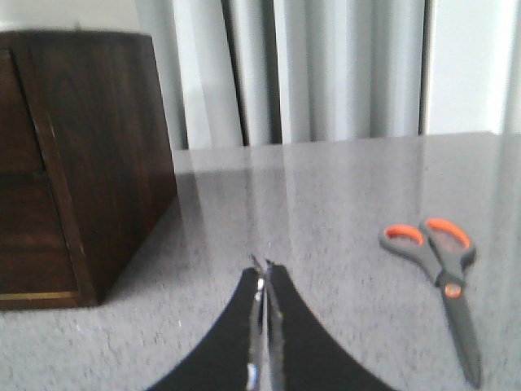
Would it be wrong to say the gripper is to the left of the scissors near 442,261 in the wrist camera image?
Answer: no
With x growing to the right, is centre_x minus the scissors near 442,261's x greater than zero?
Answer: no
